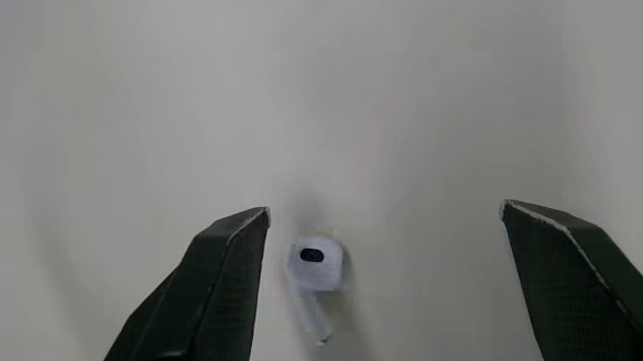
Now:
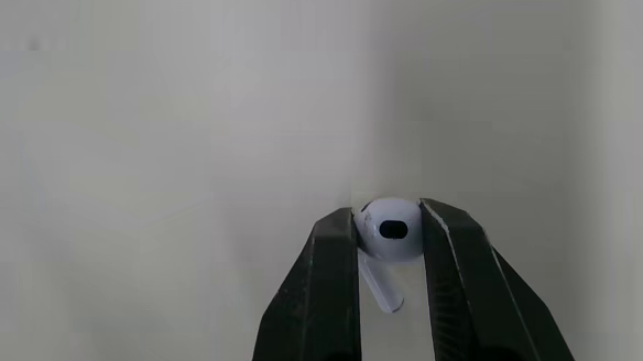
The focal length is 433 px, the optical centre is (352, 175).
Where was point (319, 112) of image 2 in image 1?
[280, 162]
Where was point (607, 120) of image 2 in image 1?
[535, 135]
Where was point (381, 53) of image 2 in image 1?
[325, 105]
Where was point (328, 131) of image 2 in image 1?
[289, 178]
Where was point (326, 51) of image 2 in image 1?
[279, 109]
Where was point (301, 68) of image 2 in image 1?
[260, 127]
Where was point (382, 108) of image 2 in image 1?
[333, 151]
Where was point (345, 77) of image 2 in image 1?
[298, 129]
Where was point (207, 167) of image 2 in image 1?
[187, 225]
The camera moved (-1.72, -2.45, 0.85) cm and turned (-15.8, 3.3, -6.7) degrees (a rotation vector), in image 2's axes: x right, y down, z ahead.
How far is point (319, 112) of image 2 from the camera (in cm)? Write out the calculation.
Match in image 1: (280, 162)
Lens distortion: small
Without the rotation = (280, 162) rotated by (15.8, -3.3, 6.7) degrees = (259, 27)
Disparity in y = 27 - 112 = -85 px
Pixels from centre = 27 - 175 = -148 px
Depth = (focal length * move down - pixels from centre * move ahead) / disparity = (433 * (-2.45) - (-148) * 0.85) / (-85) = (-1060.85 - (-125.8)) / (-85) = -935.05 / (-85) = 11.0 cm
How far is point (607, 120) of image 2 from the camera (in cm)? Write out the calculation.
Match in image 1: (535, 135)
Lens distortion: small
Without the rotation = (535, 135) rotated by (15.8, -3.3, 6.7) degrees = (527, 33)
Disparity in y = 33 - 120 = -87 px
Pixels from centre = 33 - 175 = -142 px
Depth = (focal length * move down - pixels from centre * move ahead) / disparity = (433 * (-2.45) - (-142) * 0.85) / (-87) = (-1060.85 - (-120.7)) / (-87) = -940.15 / (-87) = 10.8 cm
